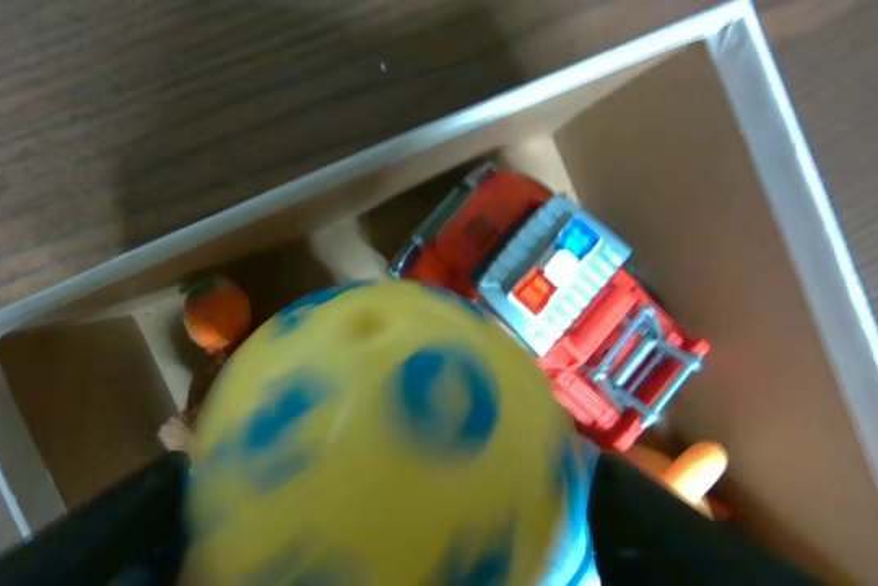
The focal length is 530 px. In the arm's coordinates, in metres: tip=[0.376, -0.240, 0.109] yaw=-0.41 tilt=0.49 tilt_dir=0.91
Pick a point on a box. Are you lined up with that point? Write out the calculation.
Box: pixel (656, 131)
Going straight down, the gripper lands at: (377, 481)
Offset right in the picture ≈ 0.086 m
Offset up in the picture ≈ 0.083 m
Picture right, in the arm's axes = (cos(yaw), sin(yaw)) = (cos(-0.41), sin(-0.41)) = (0.917, -0.399)
Picture up, in the arm's axes = (-sin(yaw), cos(yaw)) = (0.399, 0.917)
Move = offset right × picture right + offset up × picture up = 0.086 × (0.917, -0.399) + 0.083 × (0.399, 0.917) = (0.112, 0.042) m
New position = tip + move = (0.376, -0.240) + (0.112, 0.042) = (0.488, -0.198) m
Length of the move = √(0.112² + 0.042²) = 0.120 m
Lined up (within 0.02 m)? 0.120 ≥ 0.02, so no
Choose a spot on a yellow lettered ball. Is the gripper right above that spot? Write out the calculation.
Yellow lettered ball: pixel (384, 428)
Going straight down, the gripper lands at: (377, 481)
Offset right in the picture ≈ -0.002 m
Offset up in the picture ≈ 0.014 m
Picture right, in the arm's axes = (cos(yaw), sin(yaw)) = (cos(-0.41), sin(-0.41)) = (0.917, -0.399)
Picture up, in the arm's axes = (-sin(yaw), cos(yaw)) = (0.399, 0.917)
Move = offset right × picture right + offset up × picture up = -0.002 × (0.917, -0.399) + 0.014 × (0.399, 0.917) = (0.004, 0.014) m
New position = tip + move = (0.376, -0.240) + (0.004, 0.014) = (0.380, -0.226) m
Length of the move = √(0.004² + 0.014²) = 0.015 m
Lined up (within 0.02 m)? 0.015 < 0.02, so yes
